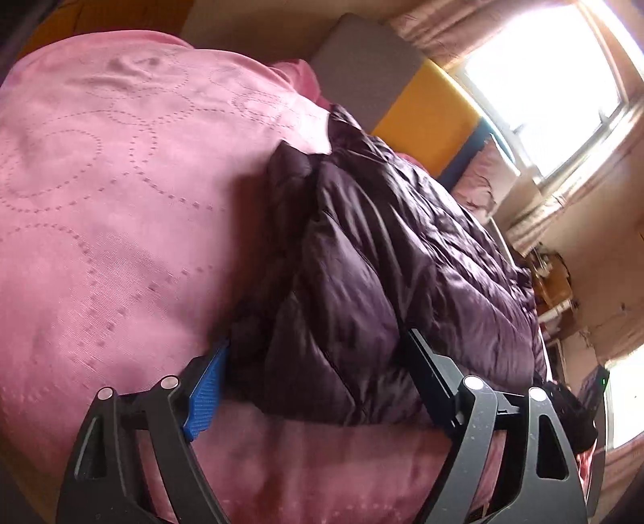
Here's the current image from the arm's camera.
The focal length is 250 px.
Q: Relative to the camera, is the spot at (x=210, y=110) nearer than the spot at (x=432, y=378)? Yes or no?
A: no
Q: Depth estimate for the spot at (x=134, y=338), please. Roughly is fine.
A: Close to 9 cm.
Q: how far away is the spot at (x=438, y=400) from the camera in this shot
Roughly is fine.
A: Around 7 cm.
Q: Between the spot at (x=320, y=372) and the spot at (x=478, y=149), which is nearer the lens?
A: It looks like the spot at (x=320, y=372) is nearer.
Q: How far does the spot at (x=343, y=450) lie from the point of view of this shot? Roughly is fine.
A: The spot at (x=343, y=450) sits about 11 cm away.
